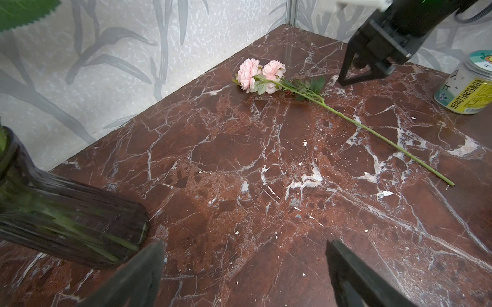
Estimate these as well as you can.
how far in front of the tool tip is the dark ribbed vase at (67, 225), along the approach
(in m) No need to be exact.
approx. 0.08 meters
sideways move needed to align with the dark ribbed vase at (67, 225)? (in m) No need to be exact.
left: 0.21 meters
